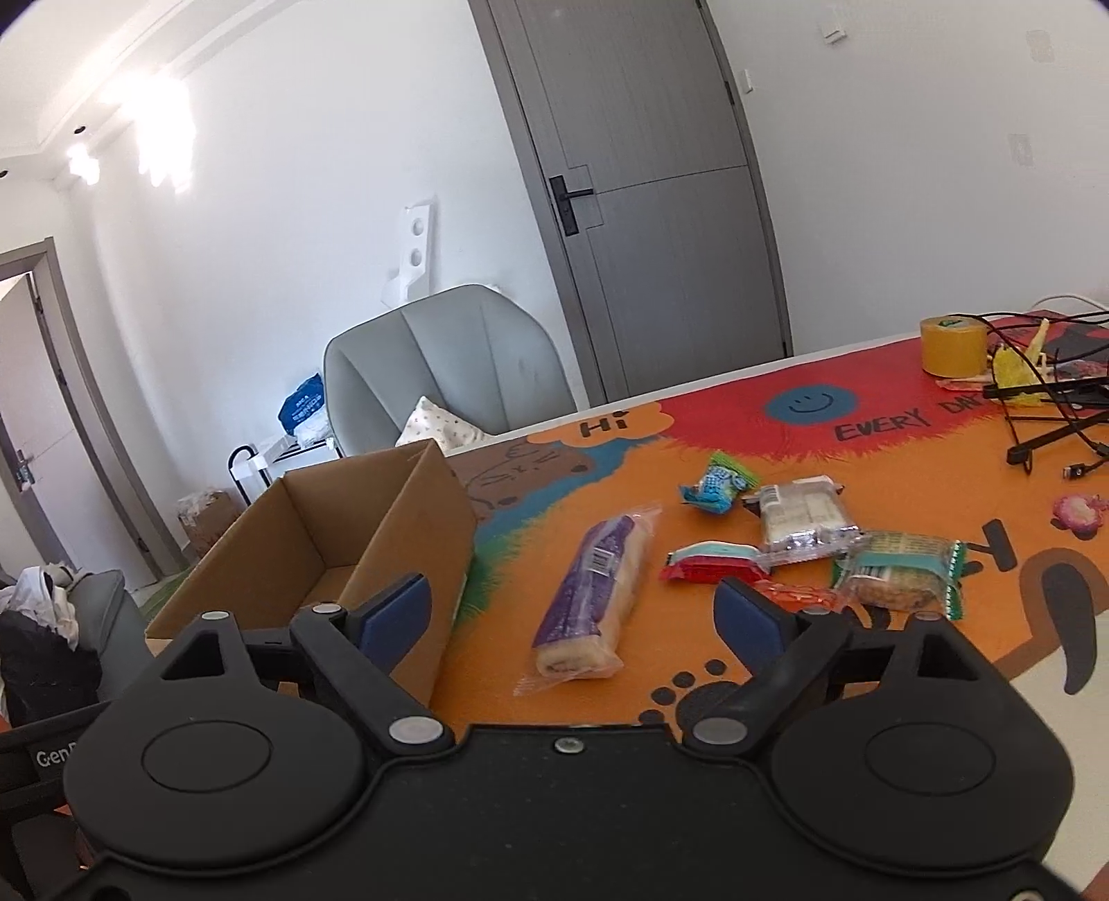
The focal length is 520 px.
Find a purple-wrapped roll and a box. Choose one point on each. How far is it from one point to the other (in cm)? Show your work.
Purple-wrapped roll: at (595, 596), depth: about 27.7 cm
Box: at (416, 540), depth: about 29.2 cm
Difference in the image plane: about 10.8 cm
Depth difference = 29.2 - 27.7 = 1.5 cm
Straight-line distance = sqrt(difference in the image plane^2 + depth difference^2) = sqrt(10.8^2 + 1.5^2) = 10.9 cm
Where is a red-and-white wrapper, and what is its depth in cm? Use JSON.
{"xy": [714, 562], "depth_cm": 29.4}
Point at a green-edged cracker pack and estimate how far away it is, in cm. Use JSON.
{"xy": [901, 574], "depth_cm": 22.7}
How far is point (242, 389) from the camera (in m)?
2.065
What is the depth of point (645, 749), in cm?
5.4
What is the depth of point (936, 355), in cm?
43.2
